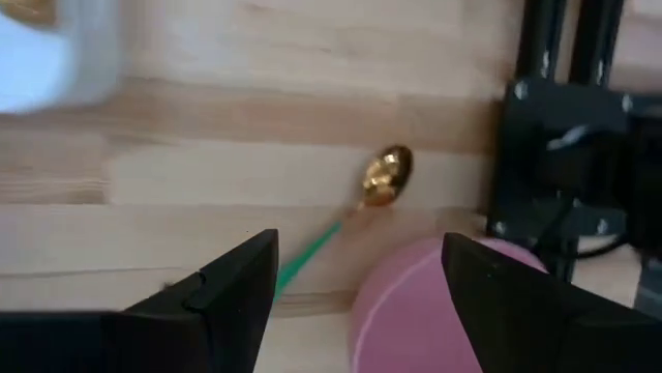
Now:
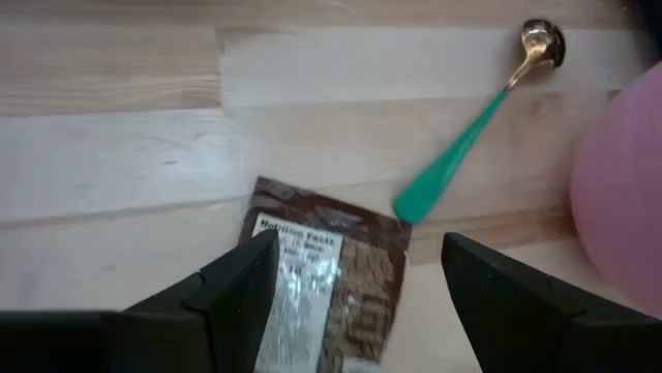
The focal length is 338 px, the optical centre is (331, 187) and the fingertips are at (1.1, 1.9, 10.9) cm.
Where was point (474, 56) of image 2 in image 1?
[332, 174]
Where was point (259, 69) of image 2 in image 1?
[141, 175]
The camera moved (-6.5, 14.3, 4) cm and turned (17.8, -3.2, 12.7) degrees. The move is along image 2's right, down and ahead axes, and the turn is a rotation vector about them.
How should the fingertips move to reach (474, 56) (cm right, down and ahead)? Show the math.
Same point in image 1: (332, 174)
Lens distortion: small
Without the rotation = (332, 174) rotated by (-17.8, 3.2, -12.7) degrees = (360, 278)
Parallax in y = 278 - 56 = 222 px
Pixels from centre = 278 - 187 = 91 px
Depth = (focal length * move down - pixels from centre * move ahead) / parallax = (338 * 14.3 - 91 * 4) / 222 = (4833.4 - 364) / 222 = 4469.4 / 222 = 20.1 cm
Right of the camera = (x - centre x) * depth / focal length = (474 - 331) * 20.1 / 338 = 8.5 cm
Down from the camera = (y - centre y) * depth / focal length = (56 - 187) * 20.1 / 338 = -7.8 cm
Offset = (right, down, depth) - fingertips = (8.5, -7.8, 20.1) - (1.1, 1.9, 10.9) = (7.4, -9.7, 9.2) cm
Would closing now pinch that exact spot? no
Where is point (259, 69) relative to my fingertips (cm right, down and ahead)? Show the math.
Same point in image 1: (141, 175)
Lens distortion: small
Without the rotation = (141, 175) rotated by (-17.8, 3.2, -12.7) degrees = (169, 323)
Parallax in y = 323 - 69 = 254 px
Pixels from centre = 323 - 187 = 136 px
Depth = (focal length * move down - pixels from centre * move ahead) / parallax = (338 * 14.3 - 136 * 4) / 254 = (4833.4 - 544) / 254 = 4289.4 / 254 = 16.9 cm
Right of the camera = (x - centre x) * depth / focal length = (259 - 331) * 16.9 / 338 = -3.6 cm
Down from the camera = (y - centre y) * depth / focal length = (69 - 187) * 16.9 / 338 = -5.9 cm
Offset = (right, down, depth) - fingertips = (-3.6, -5.9, 16.9) - (1.1, 1.9, 10.9) = (-4.7, -7.8, 6.0) cm
Would closing now pinch that exact spot? no
